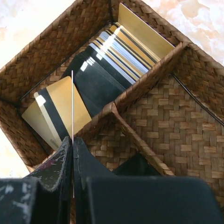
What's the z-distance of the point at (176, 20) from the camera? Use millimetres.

Roughly 285 mm.

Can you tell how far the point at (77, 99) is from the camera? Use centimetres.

25.0 cm, roughly.

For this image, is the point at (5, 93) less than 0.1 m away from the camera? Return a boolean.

false

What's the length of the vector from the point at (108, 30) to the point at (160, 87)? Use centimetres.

Estimated: 9.8 cm.

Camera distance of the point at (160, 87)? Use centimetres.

Depth: 26.8 cm.

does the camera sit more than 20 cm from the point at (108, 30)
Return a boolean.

true

